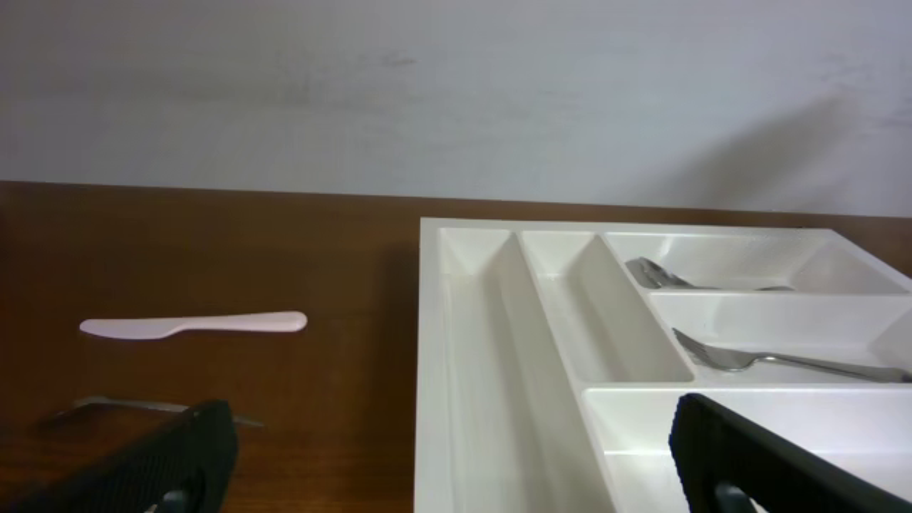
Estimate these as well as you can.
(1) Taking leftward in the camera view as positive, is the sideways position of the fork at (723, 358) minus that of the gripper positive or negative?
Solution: negative
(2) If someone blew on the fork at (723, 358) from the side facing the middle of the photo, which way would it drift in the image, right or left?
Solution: right
